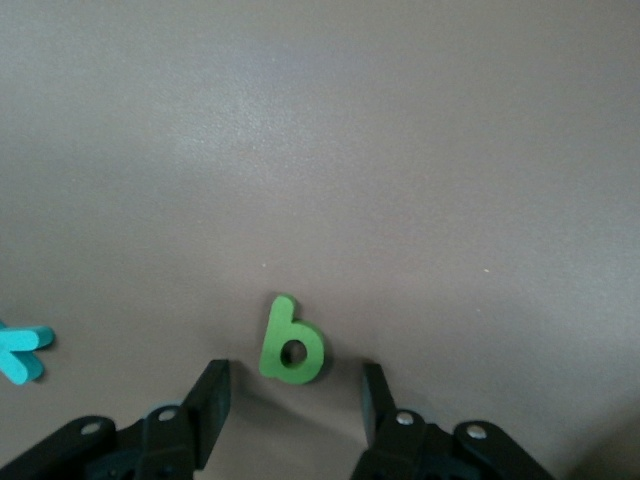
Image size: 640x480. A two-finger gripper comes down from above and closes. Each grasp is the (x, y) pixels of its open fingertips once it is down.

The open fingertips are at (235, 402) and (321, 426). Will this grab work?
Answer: No

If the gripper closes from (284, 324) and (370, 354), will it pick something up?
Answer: No

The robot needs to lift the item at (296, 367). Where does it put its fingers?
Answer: [[241, 324], [351, 351]]

